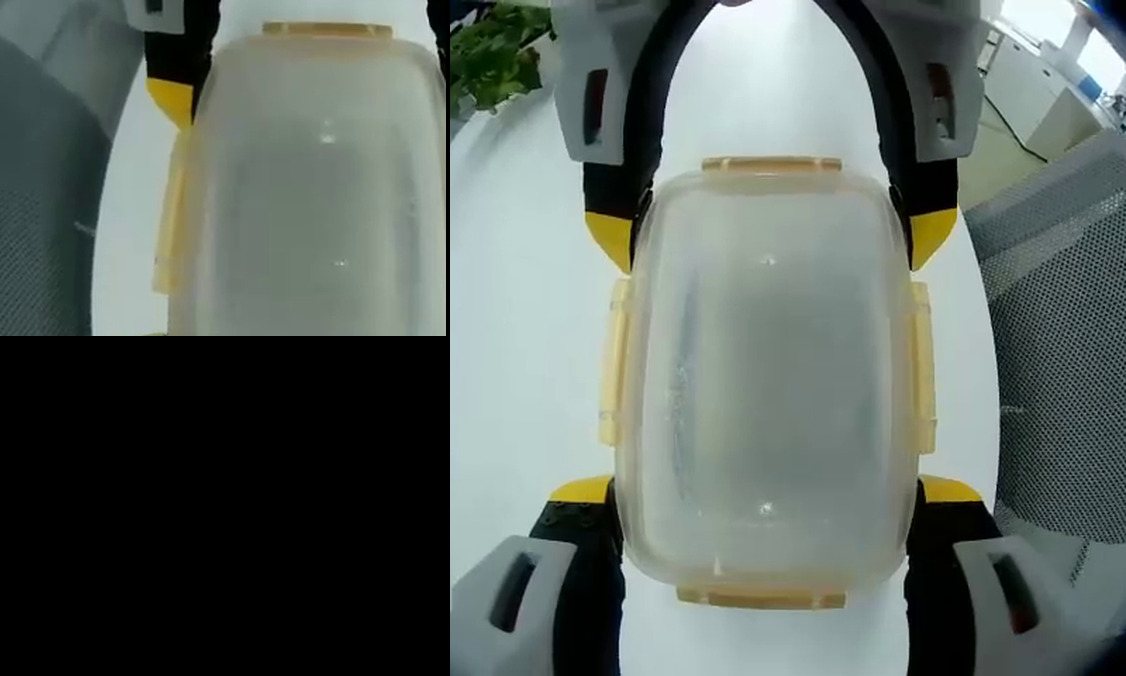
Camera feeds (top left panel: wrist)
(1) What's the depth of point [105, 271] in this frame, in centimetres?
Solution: 19.3 centimetres
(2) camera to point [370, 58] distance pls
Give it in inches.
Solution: 4.3 inches
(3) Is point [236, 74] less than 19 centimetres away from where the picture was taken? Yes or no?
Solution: yes
